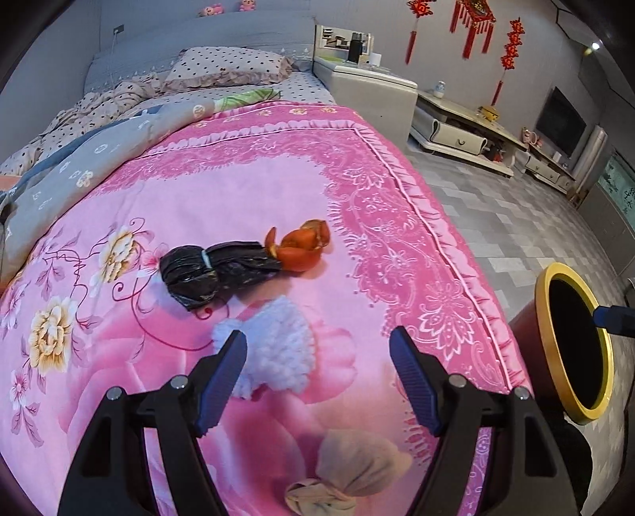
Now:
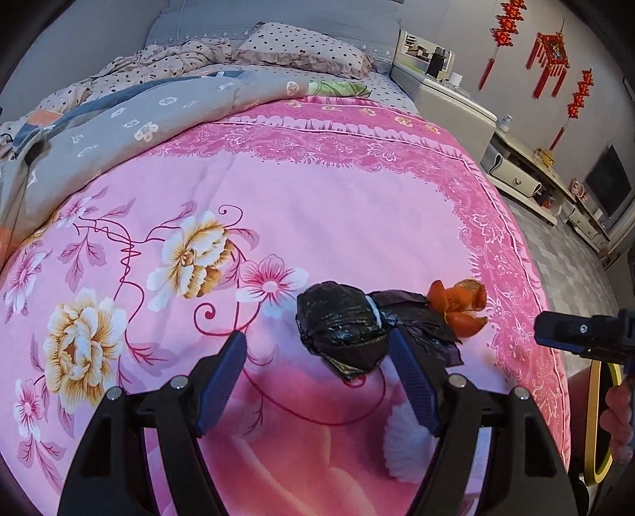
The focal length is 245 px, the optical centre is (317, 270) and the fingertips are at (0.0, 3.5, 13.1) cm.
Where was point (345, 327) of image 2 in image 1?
[177, 269]
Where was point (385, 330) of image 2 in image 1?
[213, 268]
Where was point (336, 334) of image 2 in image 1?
[173, 275]
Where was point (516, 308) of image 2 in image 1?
[390, 238]
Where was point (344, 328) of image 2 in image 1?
[176, 270]
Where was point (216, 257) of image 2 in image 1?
[127, 253]
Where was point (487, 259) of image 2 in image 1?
[353, 203]
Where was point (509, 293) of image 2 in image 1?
[381, 226]
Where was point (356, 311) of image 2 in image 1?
[184, 258]
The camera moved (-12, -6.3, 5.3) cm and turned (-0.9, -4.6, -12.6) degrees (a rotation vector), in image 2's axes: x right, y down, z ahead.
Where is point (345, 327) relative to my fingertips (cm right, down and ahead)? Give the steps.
Match in image 1: (177, 269)
Lens distortion: too large to triangulate
Depth by eye ~ 14.9 cm
Right of the camera = (x - centre x) * depth / focal length = (345 - 317) * 14.9 / 245 = 1.7 cm
Down from the camera = (y - centre y) * depth / focal length = (327 - 270) * 14.9 / 245 = 3.5 cm
Offset = (right, down, depth) - fingertips = (1.7, 3.5, 14.9) - (0.0, 3.5, 13.1) = (1.7, 0.0, 1.8) cm
Between the fingers? no
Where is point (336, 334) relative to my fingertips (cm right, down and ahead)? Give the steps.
Match in image 1: (173, 275)
Lens distortion: too large to triangulate
Depth by eye ~ 14.7 cm
Right of the camera = (x - centre x) * depth / focal length = (336 - 317) * 14.7 / 245 = 1.1 cm
Down from the camera = (y - centre y) * depth / focal length = (334 - 270) * 14.7 / 245 = 3.8 cm
Offset = (right, down, depth) - fingertips = (1.1, 3.8, 14.7) - (0.0, 3.5, 13.1) = (1.1, 0.3, 1.6) cm
Between the fingers? maybe
